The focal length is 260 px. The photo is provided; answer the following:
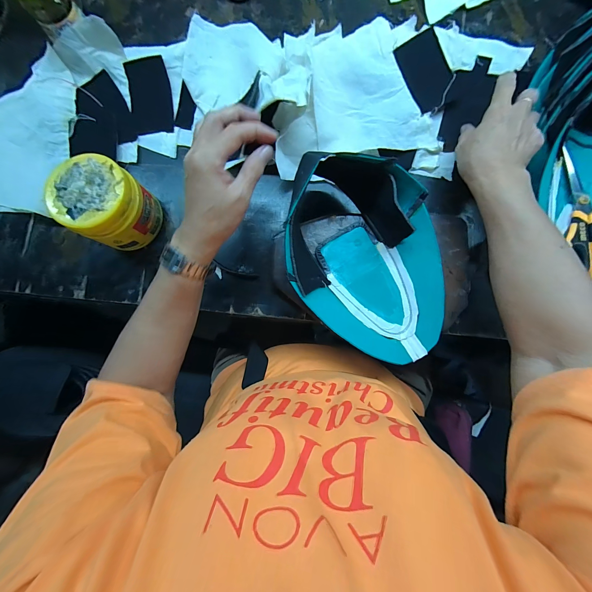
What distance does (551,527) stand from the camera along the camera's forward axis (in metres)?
0.17

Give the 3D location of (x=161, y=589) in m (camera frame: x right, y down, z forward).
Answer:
(-0.072, 0.157, 0.141)

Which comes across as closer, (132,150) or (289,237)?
(289,237)

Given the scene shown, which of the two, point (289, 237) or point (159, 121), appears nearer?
point (289, 237)

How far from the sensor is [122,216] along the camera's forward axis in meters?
0.31

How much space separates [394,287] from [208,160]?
26.6 cm

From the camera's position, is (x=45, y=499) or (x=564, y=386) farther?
(x=564, y=386)

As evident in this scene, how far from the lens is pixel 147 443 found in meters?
0.24

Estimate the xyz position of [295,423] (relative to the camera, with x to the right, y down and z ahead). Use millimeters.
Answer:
(0, 120, 247)

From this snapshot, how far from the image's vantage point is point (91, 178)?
296 millimetres

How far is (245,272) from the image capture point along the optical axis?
1.256 feet

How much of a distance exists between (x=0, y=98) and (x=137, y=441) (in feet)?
1.75

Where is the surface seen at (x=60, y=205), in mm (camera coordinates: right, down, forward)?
(-262, -101, 293)

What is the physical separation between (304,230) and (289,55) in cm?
22.9

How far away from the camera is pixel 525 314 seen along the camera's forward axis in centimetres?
26.4

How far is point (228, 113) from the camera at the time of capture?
0.835ft

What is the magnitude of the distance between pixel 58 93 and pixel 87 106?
0.118ft

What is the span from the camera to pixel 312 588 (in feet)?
0.46

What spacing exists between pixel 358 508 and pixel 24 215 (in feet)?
1.84

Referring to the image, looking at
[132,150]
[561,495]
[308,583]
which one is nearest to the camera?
[308,583]

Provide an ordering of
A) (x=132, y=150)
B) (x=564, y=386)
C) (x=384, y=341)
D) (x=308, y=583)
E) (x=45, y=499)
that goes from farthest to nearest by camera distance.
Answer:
(x=132, y=150) → (x=384, y=341) → (x=564, y=386) → (x=45, y=499) → (x=308, y=583)

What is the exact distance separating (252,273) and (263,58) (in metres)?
0.29

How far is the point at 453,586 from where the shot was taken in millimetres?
139
